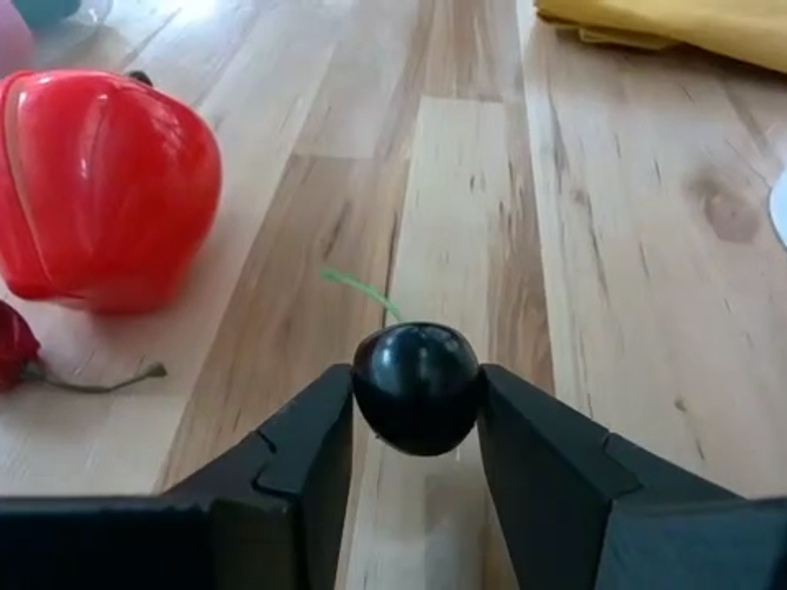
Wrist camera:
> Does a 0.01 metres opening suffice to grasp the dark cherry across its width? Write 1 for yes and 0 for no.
0
